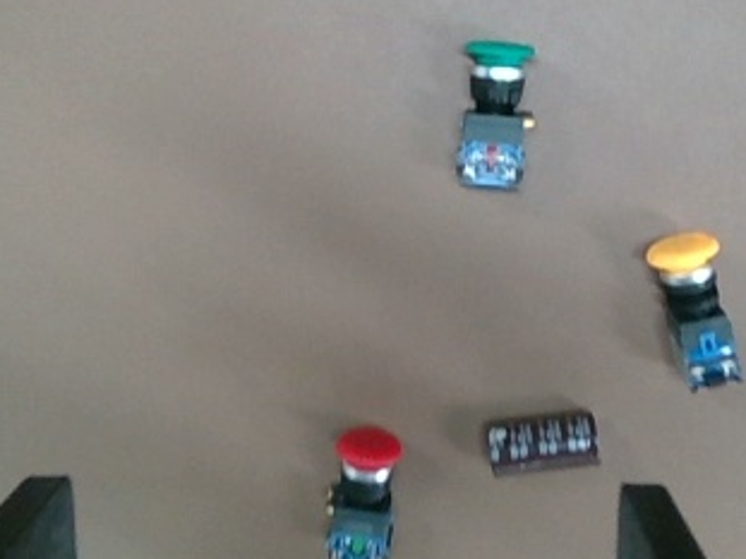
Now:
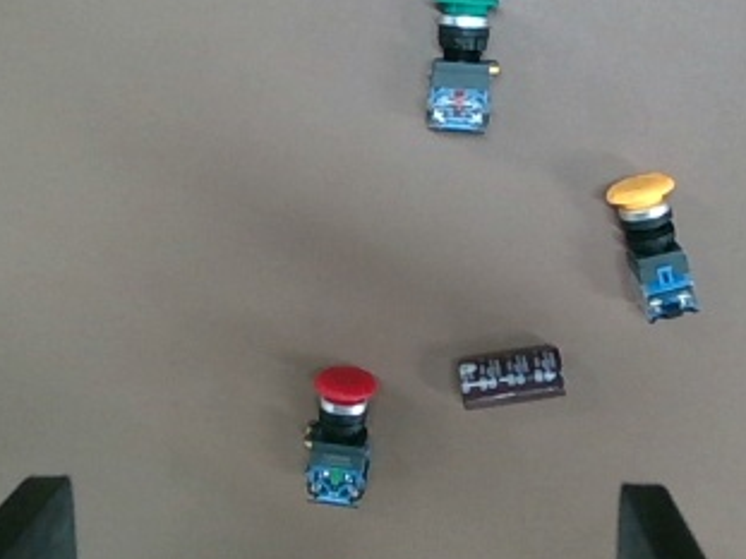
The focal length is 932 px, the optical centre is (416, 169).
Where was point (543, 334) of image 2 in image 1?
[577, 399]
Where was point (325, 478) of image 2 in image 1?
[346, 545]
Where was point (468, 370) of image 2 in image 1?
[499, 436]
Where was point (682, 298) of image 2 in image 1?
[725, 366]
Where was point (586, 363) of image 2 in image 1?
[622, 430]
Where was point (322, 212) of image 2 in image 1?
[347, 267]
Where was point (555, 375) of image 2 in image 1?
[589, 443]
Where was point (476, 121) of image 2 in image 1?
[509, 177]
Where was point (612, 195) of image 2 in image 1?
[653, 256]
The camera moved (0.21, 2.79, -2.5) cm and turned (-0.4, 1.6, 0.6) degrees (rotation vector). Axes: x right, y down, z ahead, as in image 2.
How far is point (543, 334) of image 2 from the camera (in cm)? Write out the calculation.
In image 1: (577, 399)
Lens distortion: small
With the camera's turn undone = (577, 399) rotated by (0.4, -1.6, -0.6) degrees = (552, 390)
Shift in y = 390 - 334 = 56 px
Pixels from centre = 390 - 169 = 221 px
Depth = (focal length * move down - pixels from centre * move ahead) / shift = (932 * 2.79 - 221 * (-2.5)) / 56 = (2600.28 - (-552.5)) / 56 = 3152.78 / 56 = 56.3 cm
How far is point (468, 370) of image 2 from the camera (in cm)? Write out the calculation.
In image 1: (499, 436)
Lens distortion: small
With the camera's turn undone = (499, 436) rotated by (0.4, -1.6, -0.6) degrees = (475, 428)
Shift in y = 428 - 370 = 58 px
Pixels from centre = 428 - 169 = 259 px
Depth = (focal length * move down - pixels from centre * move ahead) / shift = (932 * 2.79 - 259 * (-2.5)) / 58 = (2600.28 - (-647.5)) / 58 = 3247.78 / 58 = 56.0 cm
